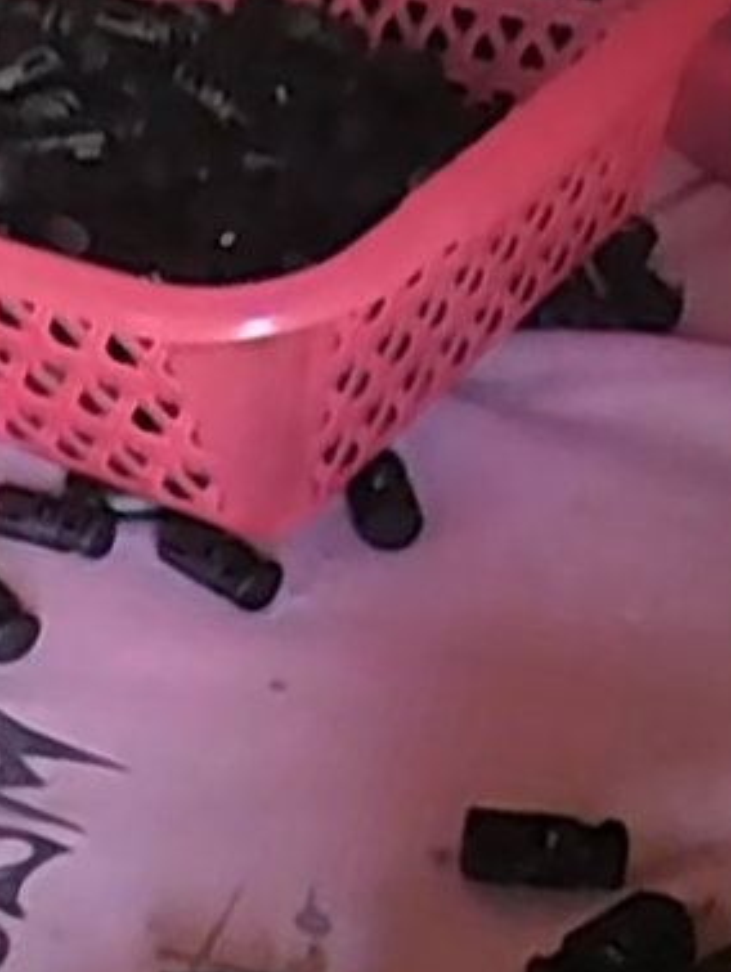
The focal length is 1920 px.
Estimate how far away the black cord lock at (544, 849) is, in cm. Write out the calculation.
Opposite edges: (459, 844), (629, 859)
Physical span ≈ 2.9 cm
Apparent span = √((629 - 459)² + (859 - 844)²) = 171 px
Depth = focal length × physical span / apparent span = 1920 × 2.9 / 171 = 32.6 cm
